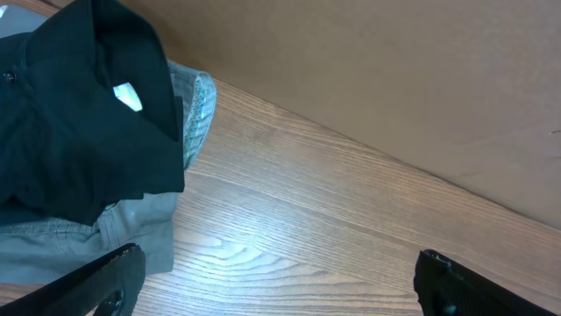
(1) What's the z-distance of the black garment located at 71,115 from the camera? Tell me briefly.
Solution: Estimated at 273 mm.
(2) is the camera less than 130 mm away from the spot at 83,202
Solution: No.
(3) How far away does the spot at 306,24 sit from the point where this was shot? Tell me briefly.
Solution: About 328 mm.
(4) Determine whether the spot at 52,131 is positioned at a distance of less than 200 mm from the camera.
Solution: No.
